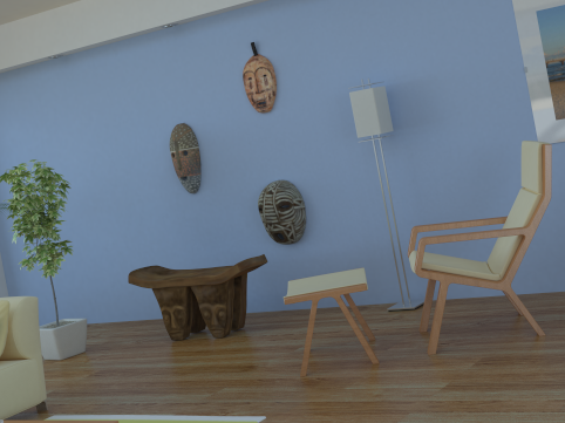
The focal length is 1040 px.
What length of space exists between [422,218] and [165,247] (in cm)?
222

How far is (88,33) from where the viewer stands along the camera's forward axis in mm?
7902

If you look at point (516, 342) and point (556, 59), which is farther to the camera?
point (556, 59)

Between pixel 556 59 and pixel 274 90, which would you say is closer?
pixel 556 59

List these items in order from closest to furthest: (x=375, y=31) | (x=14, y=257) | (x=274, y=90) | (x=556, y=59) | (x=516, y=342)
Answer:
1. (x=516, y=342)
2. (x=556, y=59)
3. (x=375, y=31)
4. (x=274, y=90)
5. (x=14, y=257)

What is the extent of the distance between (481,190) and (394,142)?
67 centimetres

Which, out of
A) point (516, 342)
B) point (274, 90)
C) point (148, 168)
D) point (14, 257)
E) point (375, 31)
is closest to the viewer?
point (516, 342)

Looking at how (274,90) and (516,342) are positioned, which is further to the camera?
(274,90)

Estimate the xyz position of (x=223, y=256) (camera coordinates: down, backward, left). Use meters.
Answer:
(0.33, -7.81, 0.44)

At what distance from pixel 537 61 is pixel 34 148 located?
4.39 meters

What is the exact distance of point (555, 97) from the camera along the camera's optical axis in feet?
20.4

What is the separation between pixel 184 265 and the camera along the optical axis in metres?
8.02

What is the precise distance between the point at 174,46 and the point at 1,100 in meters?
1.94

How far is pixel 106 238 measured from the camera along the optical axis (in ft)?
27.6

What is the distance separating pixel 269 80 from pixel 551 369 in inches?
128

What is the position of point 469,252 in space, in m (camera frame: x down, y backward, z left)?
(0.26, -6.72, -1.20)

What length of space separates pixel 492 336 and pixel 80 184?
13.4 feet

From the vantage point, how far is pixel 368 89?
663 centimetres

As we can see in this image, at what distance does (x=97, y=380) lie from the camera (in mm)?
6420

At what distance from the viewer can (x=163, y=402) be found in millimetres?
5556

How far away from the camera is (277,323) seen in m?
7.13

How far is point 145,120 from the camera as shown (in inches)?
315

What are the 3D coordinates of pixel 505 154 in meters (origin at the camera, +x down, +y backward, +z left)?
(-0.36, -6.47, -1.39)
